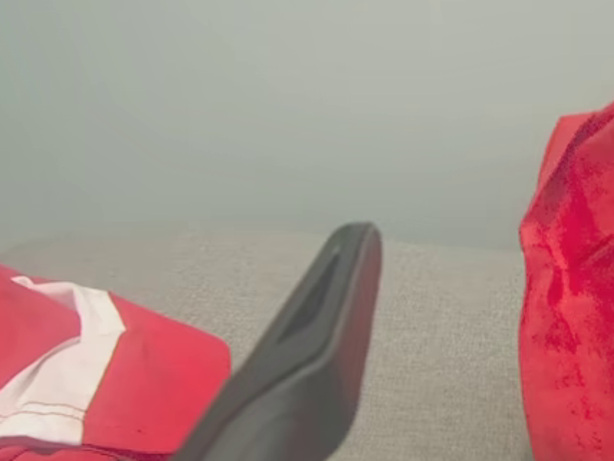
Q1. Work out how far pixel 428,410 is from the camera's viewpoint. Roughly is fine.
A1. 32 cm.

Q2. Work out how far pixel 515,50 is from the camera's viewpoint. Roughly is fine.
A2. 65 cm.

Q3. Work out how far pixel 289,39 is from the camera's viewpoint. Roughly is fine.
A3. 70 cm.

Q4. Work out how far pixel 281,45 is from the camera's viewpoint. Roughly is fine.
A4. 71 cm.

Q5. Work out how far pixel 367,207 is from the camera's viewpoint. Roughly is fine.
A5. 75 cm.

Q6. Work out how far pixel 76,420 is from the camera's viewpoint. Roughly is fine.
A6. 30 cm.

